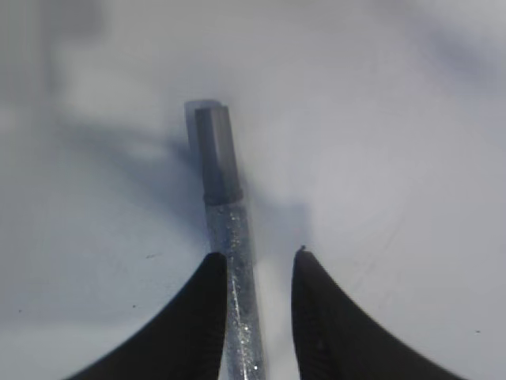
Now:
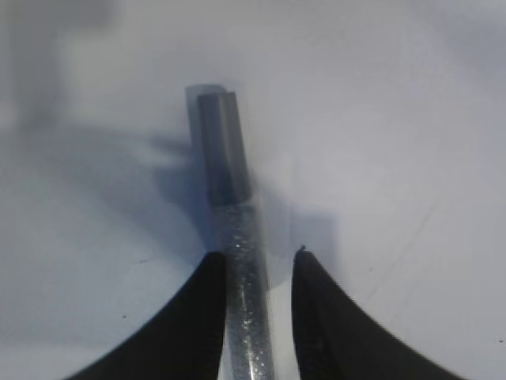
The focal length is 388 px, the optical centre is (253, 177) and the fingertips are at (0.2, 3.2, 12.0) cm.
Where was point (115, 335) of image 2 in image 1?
[126, 323]
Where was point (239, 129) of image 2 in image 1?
[231, 137]
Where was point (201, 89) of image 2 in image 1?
[199, 103]
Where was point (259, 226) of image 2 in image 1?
[248, 222]
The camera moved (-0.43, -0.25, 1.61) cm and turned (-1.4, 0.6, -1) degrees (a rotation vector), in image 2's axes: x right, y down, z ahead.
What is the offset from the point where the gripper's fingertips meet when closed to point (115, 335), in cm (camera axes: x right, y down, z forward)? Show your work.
In image 1: (126, 323)
Lens distortion: small
Without the rotation = (126, 323) rotated by (1.4, -0.6, 1) degrees = (120, 311)
Disparity in y = 311 - 335 = -24 px
Pixels from centre = 311 - 177 = 134 px
Depth = (focal length · move down - pixels from centre · move ahead) / disparity = (388 · (-0.25) - 134 · 1.61) / (-24) = (-97 - 215.74) / (-24) = -312.74 / (-24) = 13.0 cm
Right of the camera = (x - centre x) · depth / focal length = (115 - 253) · 13.0 / 388 = -4.6 cm
Down from the camera = (y - centre y) · depth / focal length = (335 - 177) · 13.0 / 388 = 5.3 cm
Offset = (right, down, depth) - fingertips = (-4.6, 5.3, 13.0) - (0.2, 3.2, 12.0) = (-4.8, 2.1, 1.0) cm
Is that point where the fingertips would close? no
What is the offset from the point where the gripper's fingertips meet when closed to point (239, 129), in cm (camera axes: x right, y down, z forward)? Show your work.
In image 1: (231, 137)
Lens distortion: small
Without the rotation = (231, 137) rotated by (1.4, -0.6, 1) degrees = (228, 127)
Disparity in x = 228 - 239 = -11 px
Pixels from centre = 228 - 253 = -25 px
Depth = (focal length · move right - pixels from centre · move ahead) / disparity = (388 · (-0.43) - (-25) · 1.61) / (-11) = (-166.84 - (-40.25)) / (-11) = -126.59 / (-11) = 11.5 cm
Right of the camera = (x - centre x) · depth / focal length = (239 - 253) · 11.5 / 388 = -0.4 cm
Down from the camera = (y - centre y) · depth / focal length = (129 - 177) · 11.5 / 388 = -1.4 cm
Offset = (right, down, depth) - fingertips = (-0.4, -1.4, 11.5) - (0.2, 3.2, 12.0) = (-0.6, -4.6, -0.5) cm
Is that point where the fingertips would close? no
